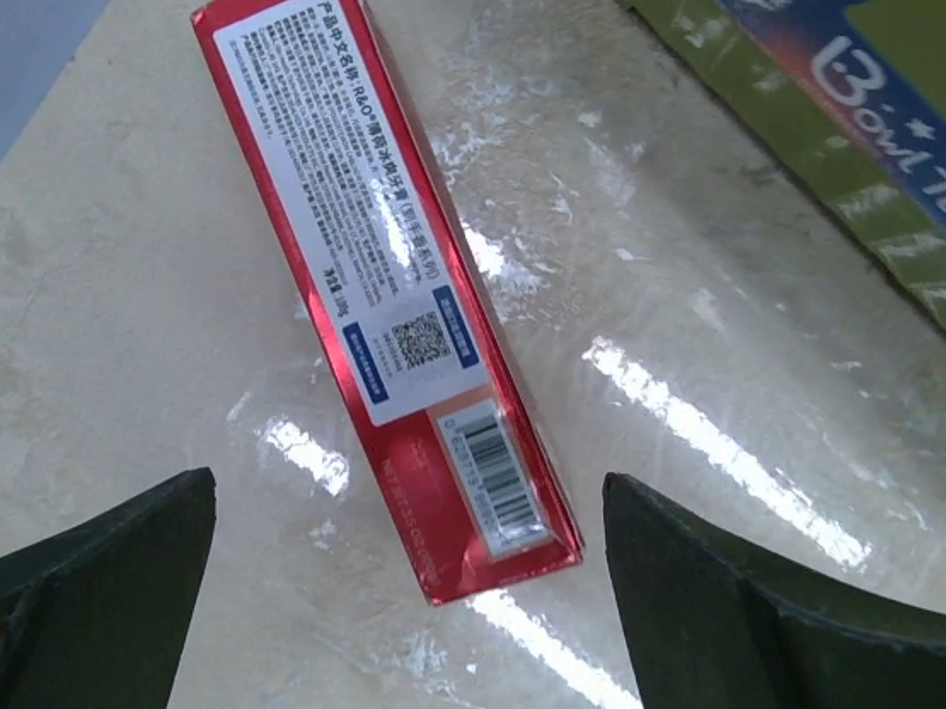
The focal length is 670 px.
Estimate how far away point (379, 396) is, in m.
0.191
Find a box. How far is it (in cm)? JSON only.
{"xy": [842, 63], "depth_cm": 13.6}
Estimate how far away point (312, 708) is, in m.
0.240
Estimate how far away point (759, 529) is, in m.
0.225
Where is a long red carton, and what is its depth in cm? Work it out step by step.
Location: (372, 242)
Edge pixels: (311, 315), (465, 252)
Apparent size = sqrt((465 - 311)**2 + (315 - 252)**2) = 166 px
Actual size ~ 4.8 cm
Depth = focal length * actual size / apparent size = 670 * 4.8 / 166 = 19.4 cm
